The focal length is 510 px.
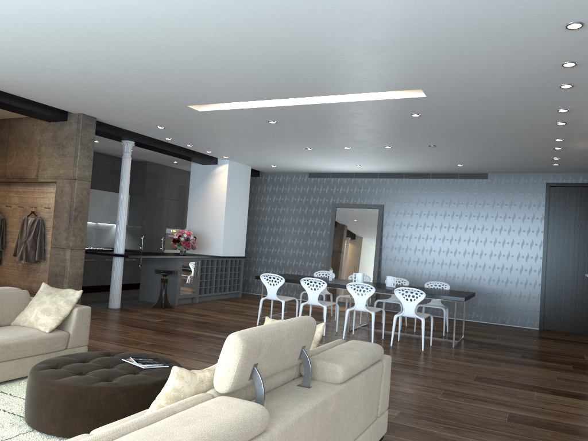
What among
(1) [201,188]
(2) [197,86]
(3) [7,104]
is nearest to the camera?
(2) [197,86]

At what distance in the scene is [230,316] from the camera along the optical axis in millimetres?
8742

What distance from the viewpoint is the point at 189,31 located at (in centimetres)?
416

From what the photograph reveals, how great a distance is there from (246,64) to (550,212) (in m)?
7.46

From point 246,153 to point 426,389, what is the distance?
6172 mm

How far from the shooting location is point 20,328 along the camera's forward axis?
15.2ft

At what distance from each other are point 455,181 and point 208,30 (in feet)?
25.1

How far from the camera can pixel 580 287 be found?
9.51 meters

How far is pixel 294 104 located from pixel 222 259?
17.8ft

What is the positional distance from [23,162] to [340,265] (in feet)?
21.5

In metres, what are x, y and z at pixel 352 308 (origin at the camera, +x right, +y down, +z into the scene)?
(0.84, 1.27, 7.31)

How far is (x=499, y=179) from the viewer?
10.2 meters

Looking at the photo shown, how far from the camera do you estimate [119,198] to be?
8.80 meters

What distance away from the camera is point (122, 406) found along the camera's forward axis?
3218mm

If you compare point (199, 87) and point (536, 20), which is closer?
point (536, 20)

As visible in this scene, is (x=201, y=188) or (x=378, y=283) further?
(x=201, y=188)

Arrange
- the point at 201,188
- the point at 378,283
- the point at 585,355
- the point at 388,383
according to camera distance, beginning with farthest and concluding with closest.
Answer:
the point at 201,188 > the point at 378,283 > the point at 585,355 > the point at 388,383

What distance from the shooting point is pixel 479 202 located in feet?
33.8

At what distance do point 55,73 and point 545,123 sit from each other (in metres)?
5.73

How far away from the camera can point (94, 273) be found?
34.8ft

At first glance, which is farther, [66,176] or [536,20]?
[66,176]

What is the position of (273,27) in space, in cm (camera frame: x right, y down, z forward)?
(-16, -150, 396)

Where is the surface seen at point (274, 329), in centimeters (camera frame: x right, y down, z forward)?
(-9, 51, 237)
